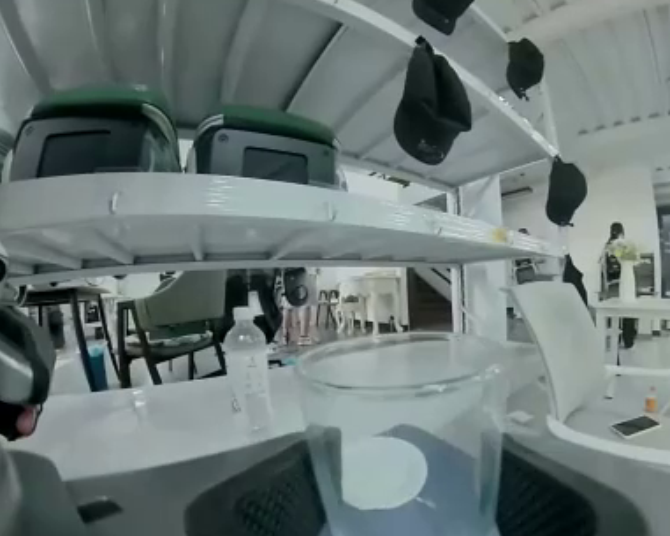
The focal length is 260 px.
**Question:** What's the distance to pixel (588, 136) from the camera position? I need it in m. Number only.
**Answer:** 2.36

**Question:** How far is pixel (644, 276) beyond pixel (461, 273) as seen from the camera? I need it in m. Number only.
**Answer:** 0.89

**Question:** How far into the scene is pixel (630, 215), counting from the camera? I need it in m. Number only.
**Answer:** 2.42

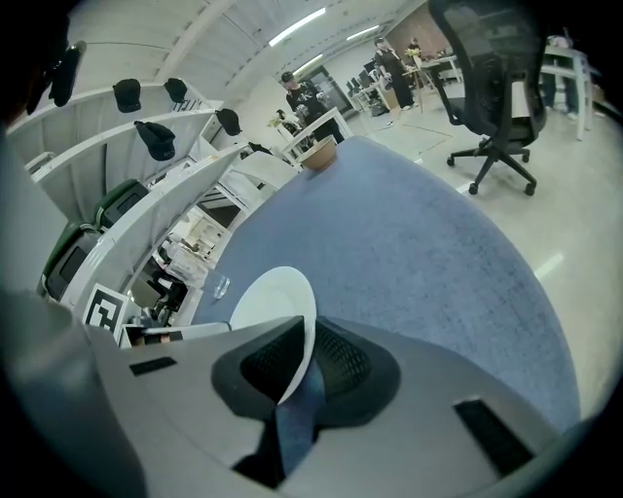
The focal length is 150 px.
**Question:** What's the distance to the brown bowl at (318, 155) from the camera position? I need it in m. Number only.
**Answer:** 0.32

**Question:** How far is pixel (201, 319) beyond pixel (339, 305) as seen from the camera? I need it in m. Number only.
**Answer:** 0.20

**Question:** How far into the scene is pixel (254, 212), counting from the camera? I need it in m. Number only.
**Answer:** 0.58

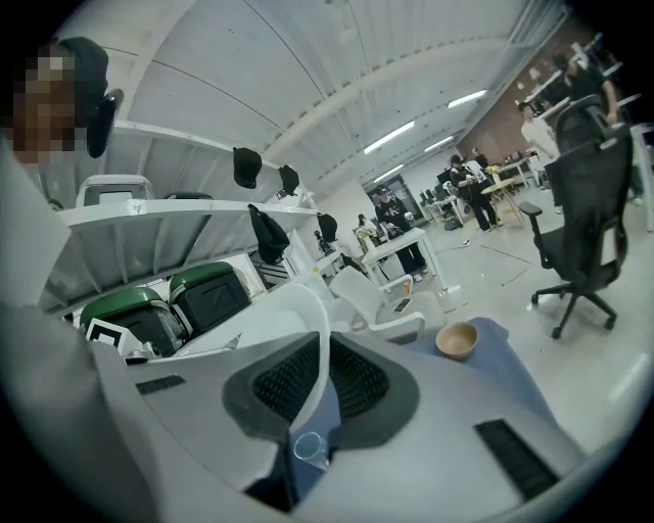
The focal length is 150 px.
**Question:** What's the distance to pixel (200, 193) from the camera position? I need it in m. Number only.
**Answer:** 0.64

**Question:** How far is pixel (234, 305) beyond the small tan bowl at (455, 339) as seen from the camera? I need it in m. Number only.
**Answer:** 0.22

**Question:** How far into the scene is pixel (260, 128), counting from the camera? I need it in m. Number only.
**Answer:** 1.59

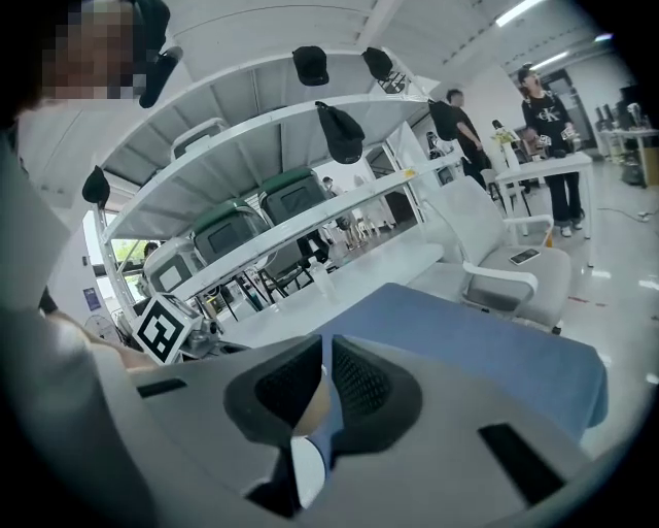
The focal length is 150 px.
**Question:** What's the distance to pixel (202, 146) from the camera position? I need it in m. Number only.
**Answer:** 0.38

**Question:** How far is pixel (401, 244) beyond pixel (244, 327) as seen from the camera? I need it in m. Number only.
**Answer:** 0.14

**Question:** How far into the scene is pixel (410, 333), counting from the camera? I need it in m. Number only.
**Answer:** 0.32

